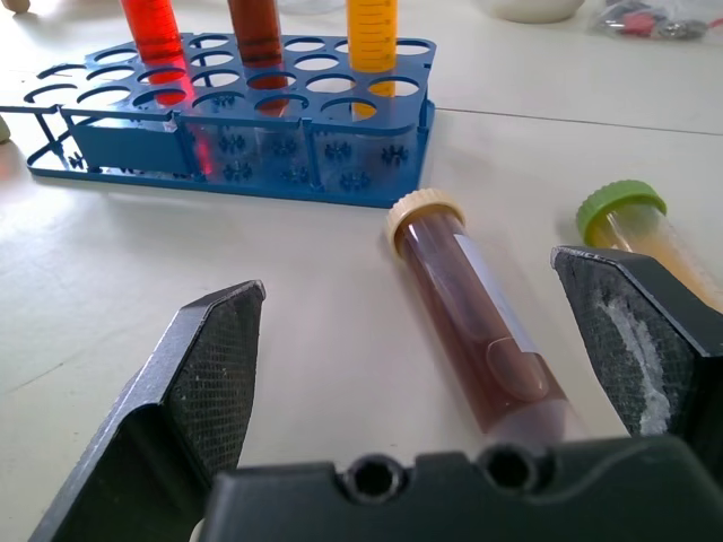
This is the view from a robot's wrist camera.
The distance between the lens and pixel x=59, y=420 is 0.141 m.
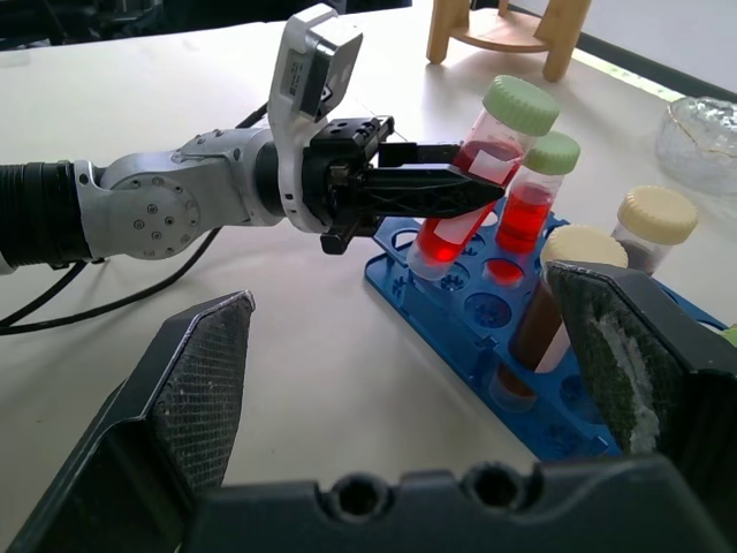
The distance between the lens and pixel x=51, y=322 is 0.272 m.
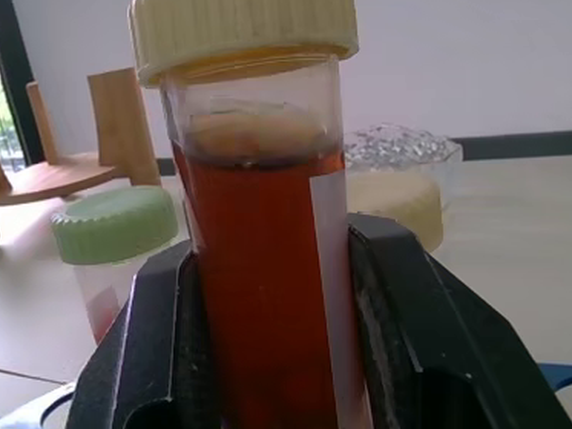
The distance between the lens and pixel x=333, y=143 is 0.082 m.
